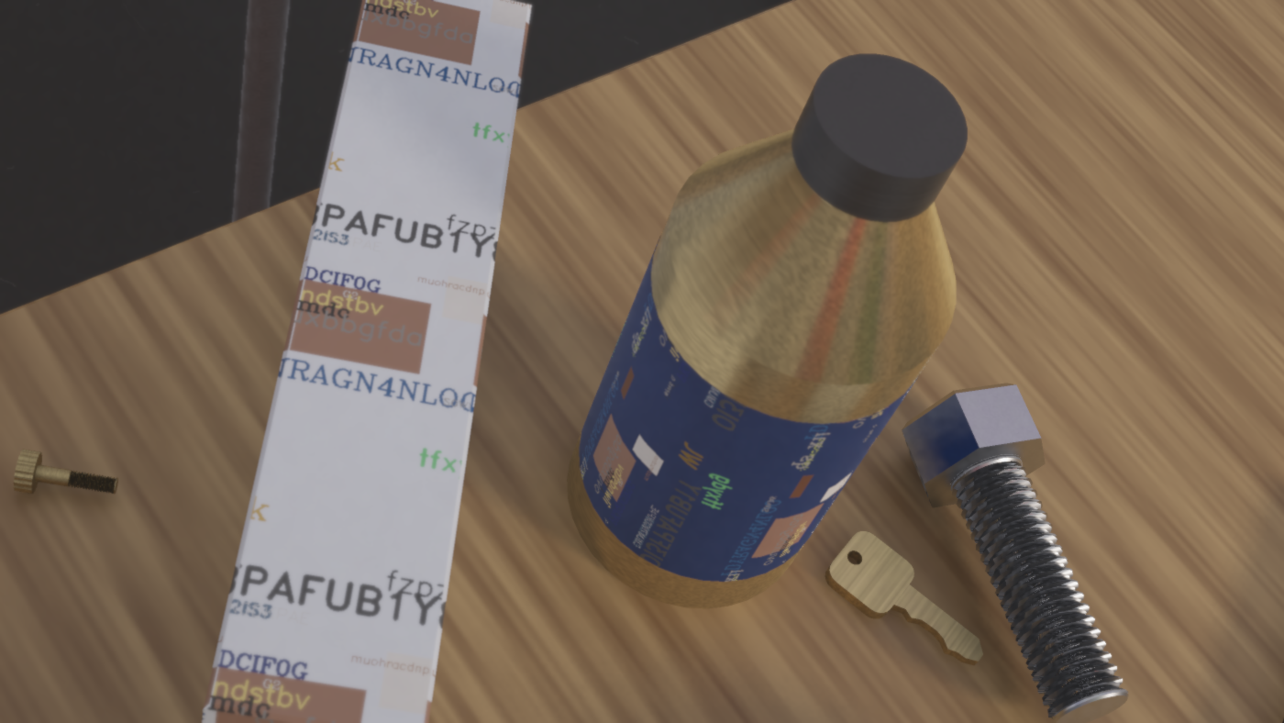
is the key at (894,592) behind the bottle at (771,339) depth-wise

yes

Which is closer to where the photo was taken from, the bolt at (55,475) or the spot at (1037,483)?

the bolt at (55,475)

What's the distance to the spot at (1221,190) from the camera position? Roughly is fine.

about 544 millimetres

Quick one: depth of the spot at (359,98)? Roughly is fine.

about 363 millimetres

